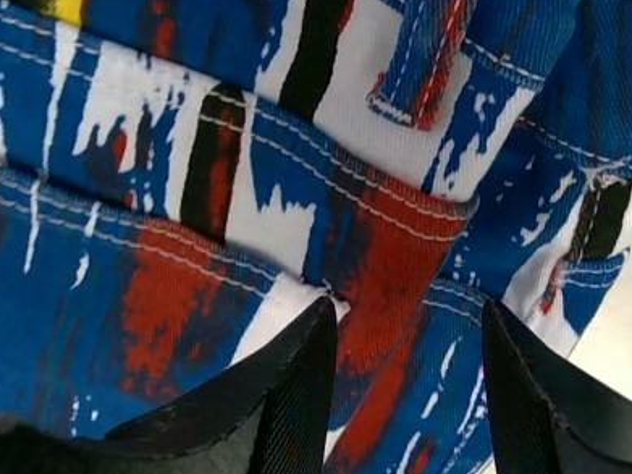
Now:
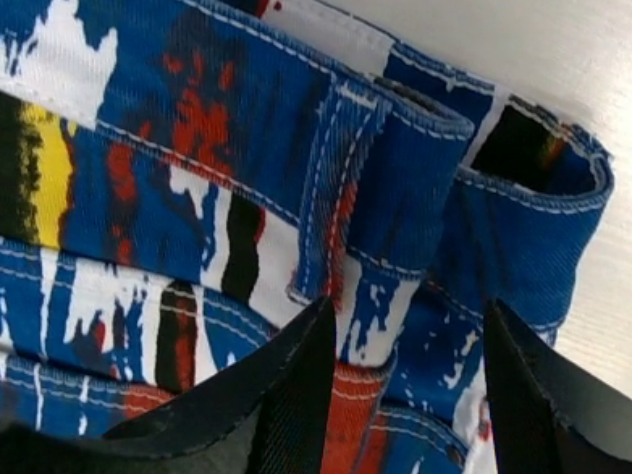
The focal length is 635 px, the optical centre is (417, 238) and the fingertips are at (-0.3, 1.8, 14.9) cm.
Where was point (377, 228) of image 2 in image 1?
[507, 11]
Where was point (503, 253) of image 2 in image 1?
[628, 73]
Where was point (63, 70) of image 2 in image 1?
out of view
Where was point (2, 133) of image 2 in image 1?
out of view
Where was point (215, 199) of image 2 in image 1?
out of view
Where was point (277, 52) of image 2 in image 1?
out of view
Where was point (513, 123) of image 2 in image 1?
out of view
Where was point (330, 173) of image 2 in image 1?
out of view
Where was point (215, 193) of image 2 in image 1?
out of view
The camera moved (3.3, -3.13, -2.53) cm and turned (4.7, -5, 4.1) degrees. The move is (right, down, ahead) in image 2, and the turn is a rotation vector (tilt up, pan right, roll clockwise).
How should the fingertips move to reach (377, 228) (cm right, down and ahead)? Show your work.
Match in image 1: (507, 11)
Lens distortion: small
Corrected for the turn = (507, 11) rotated by (-4.7, 5, -4.1) degrees = (547, 58)
Shift in x = 547 - 377 = 170 px
Pixels from centre = 547 - 417 = 130 px
Depth = (focal length × move right - pixels from centre × move ahead) / shift = (635 × 3.3 - 130 × (-2.53)) / 170 = (2095.5 - (-328.9)) / 170 = 2424.4 / 170 = 14.3 cm
Right of the camera = (x - centre x) × depth / focal length = (377 - 417) × 14.3 / 635 = -0.9 cm
Down from the camera = (y - centre y) × depth / focal length = (228 - 238) × 14.3 / 635 = -0.2 cm
From the fingertips = (right, down, depth) - fingertips = (-0.9, -0.2, 14.3) - (-0.3, 1.8, 14.9) = (-0.6, -2.0, -0.6) cm
If I closed now, would that point be between the fingertips? maybe
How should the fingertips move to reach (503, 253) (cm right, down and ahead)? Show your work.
Match in image 1: (628, 73)
Lens distortion: small
Corrected for the turn = (628, 73) rotated by (-4.7, 5, -4.1) degrees = (676, 106)
Shift in x = 676 - 503 = 173 px
Pixels from centre = 676 - 417 = 259 px
Depth = (focal length × move right - pixels from centre × move ahead) / shift = (635 × 3.3 - 259 × (-2.53)) / 173 = (2095.5 - (-655.27)) / 173 = 2750.77 / 173 = 15.9 cm
Right of the camera = (x - centre x) × depth / focal length = (503 - 417) × 15.9 / 635 = 2.2 cm
Down from the camera = (y - centre y) × depth / focal length = (253 - 238) × 15.9 / 635 = 0.4 cm
From the fingertips = (right, down, depth) - fingertips = (2.2, 0.4, 15.9) - (-0.3, 1.8, 14.9) = (2.5, -1.4, 1.0) cm
If I closed now, would that point be between the fingertips? no
